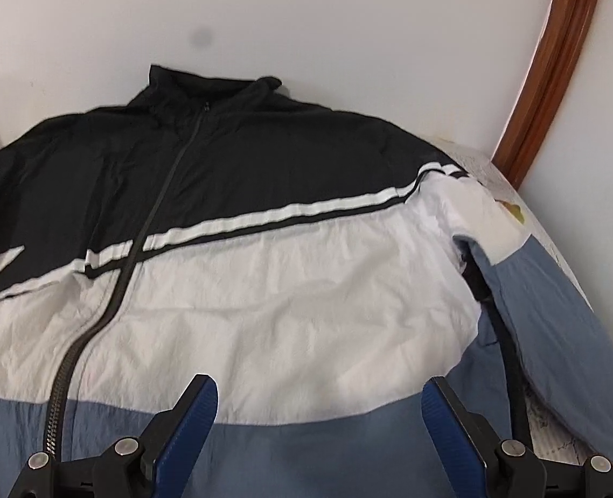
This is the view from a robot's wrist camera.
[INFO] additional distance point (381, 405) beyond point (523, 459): 12.8 centimetres.
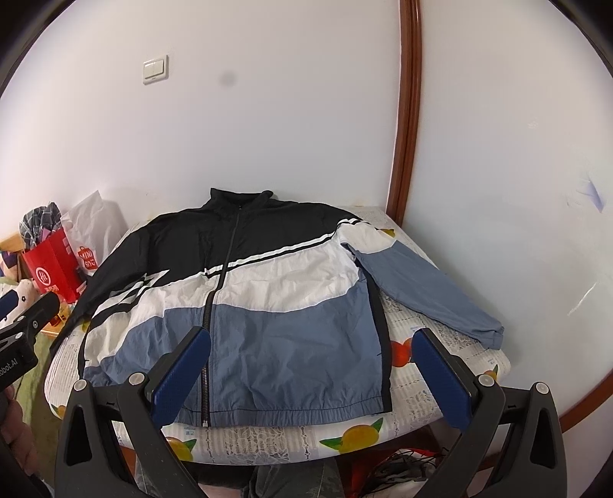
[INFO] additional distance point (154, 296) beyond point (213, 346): 5.5 centimetres.
